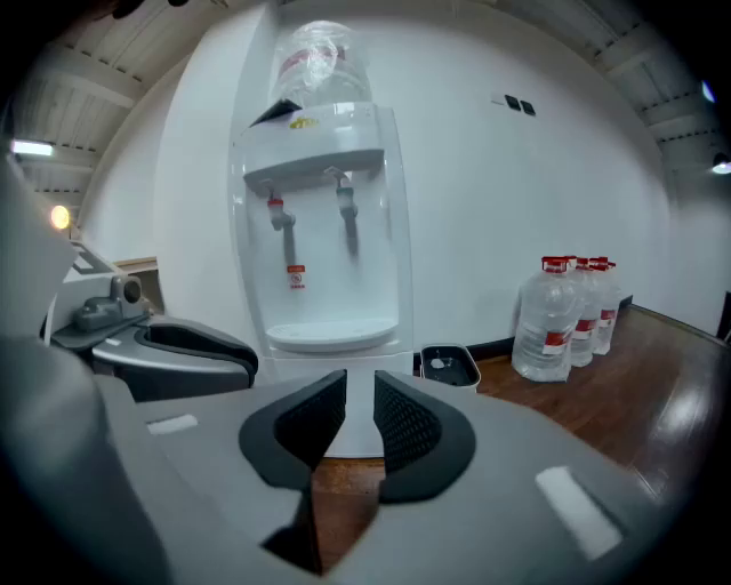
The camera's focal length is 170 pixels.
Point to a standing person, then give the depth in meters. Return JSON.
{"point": null, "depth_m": null}

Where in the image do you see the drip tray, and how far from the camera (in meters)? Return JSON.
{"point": [330, 335], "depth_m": 0.267}

